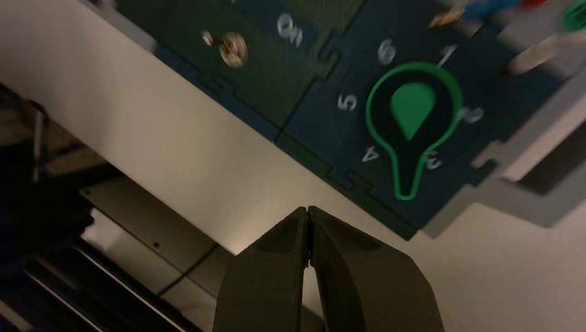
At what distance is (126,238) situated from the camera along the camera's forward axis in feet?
1.442

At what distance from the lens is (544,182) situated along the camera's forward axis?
0.220m

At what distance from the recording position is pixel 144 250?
0.437m

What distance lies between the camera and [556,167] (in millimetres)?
216

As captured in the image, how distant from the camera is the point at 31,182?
37.0 cm

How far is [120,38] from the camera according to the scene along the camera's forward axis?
0.292 m

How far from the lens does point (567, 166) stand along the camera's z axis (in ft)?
0.702
